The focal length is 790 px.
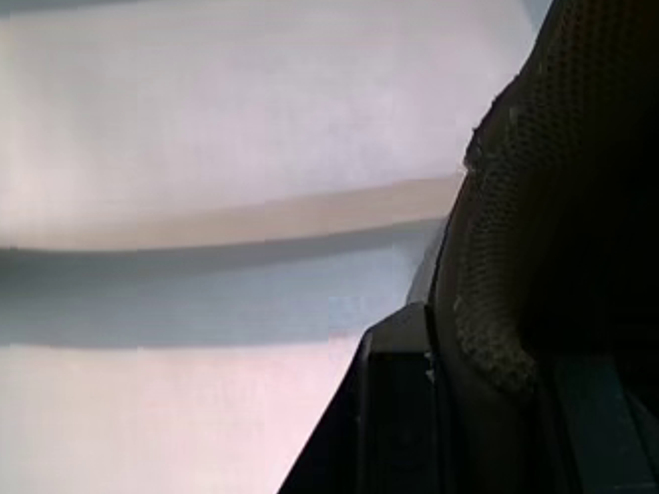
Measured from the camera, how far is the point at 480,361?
0.074 m

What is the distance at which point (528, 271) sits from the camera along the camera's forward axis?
0.261 feet

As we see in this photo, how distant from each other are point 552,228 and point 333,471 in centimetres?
3.3

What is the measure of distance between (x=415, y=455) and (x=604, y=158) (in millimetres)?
37

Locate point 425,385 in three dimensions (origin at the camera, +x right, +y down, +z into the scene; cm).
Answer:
(0.9, 1.3, 7.5)

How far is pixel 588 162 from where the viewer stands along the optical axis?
0.260 feet

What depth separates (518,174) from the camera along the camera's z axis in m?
0.080

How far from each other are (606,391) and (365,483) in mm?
26

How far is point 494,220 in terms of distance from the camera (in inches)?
3.14

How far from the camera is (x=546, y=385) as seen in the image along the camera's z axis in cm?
7.5

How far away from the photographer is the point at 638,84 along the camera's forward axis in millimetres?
78

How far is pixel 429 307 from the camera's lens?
0.282ft

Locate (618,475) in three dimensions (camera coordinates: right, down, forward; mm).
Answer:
(25, 20, 65)

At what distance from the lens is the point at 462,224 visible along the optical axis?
82 mm

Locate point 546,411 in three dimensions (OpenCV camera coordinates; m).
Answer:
(0.020, 0.015, 0.072)
